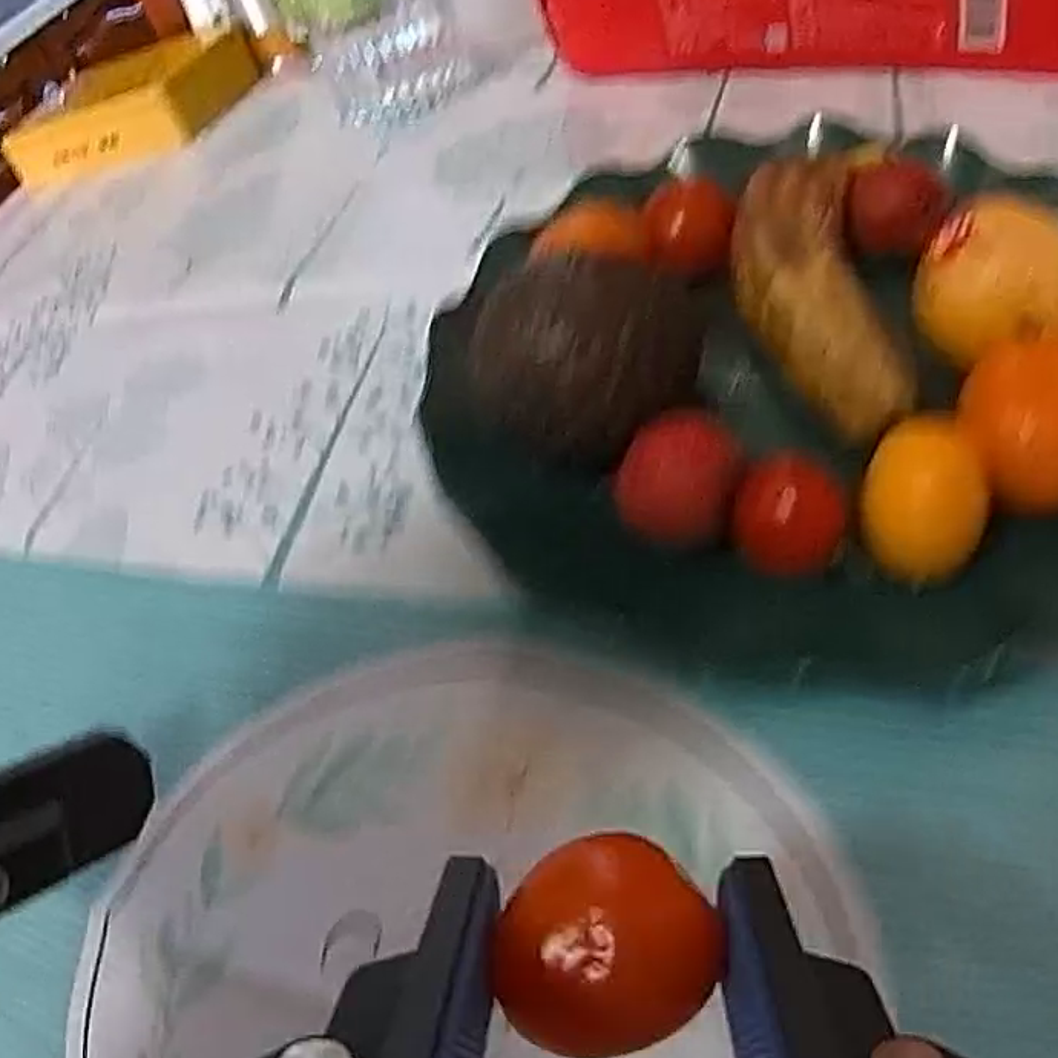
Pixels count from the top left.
### Tell me the width of the avocado in the real world. Tell me briefly.
I'd estimate 6.0 cm.

### Which is closer to where the photo was taken from, the avocado or the red tomato at pixel (x=606, y=951)? Tell me briefly.
That's the red tomato.

### the depth at the green plate? Tell me briefly.
Approximately 20.7 cm.

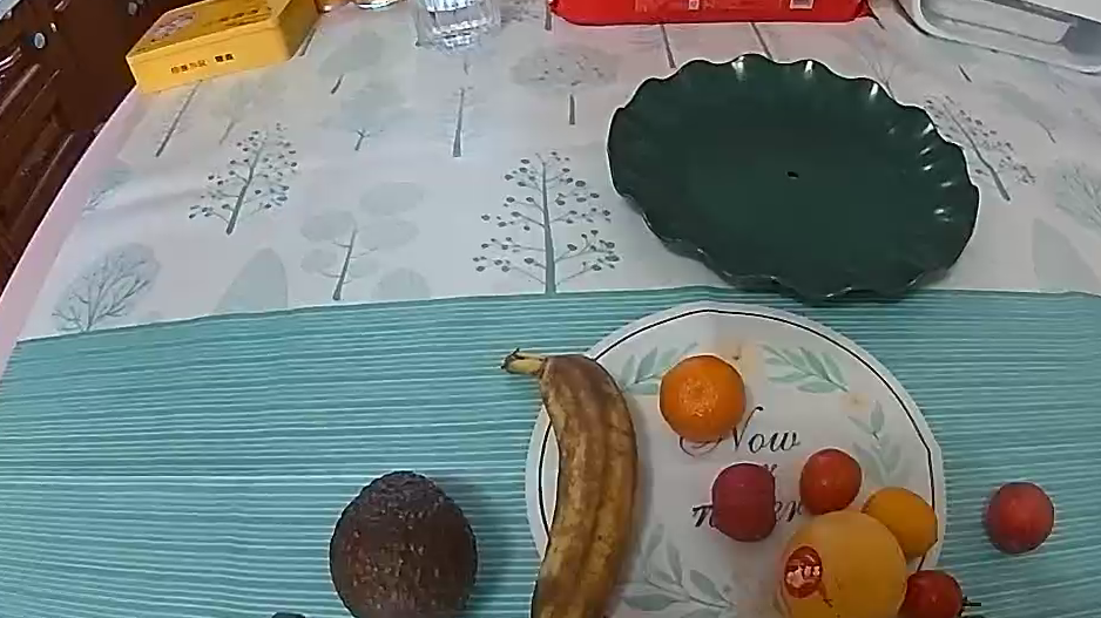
### Tell me the width of the orange at pixel (x=698, y=399) in the real world. Tell me briefly.
I'd estimate 3.9 cm.

### Which is closer to where the photo was taken from, the white floral plate at pixel (x=693, y=589) or the dark green scalloped plate at pixel (x=790, y=176)? Tell me briefly.
That's the white floral plate.

### the depth at the brown banana? Tell me briefly.
Approximately 31.9 cm.

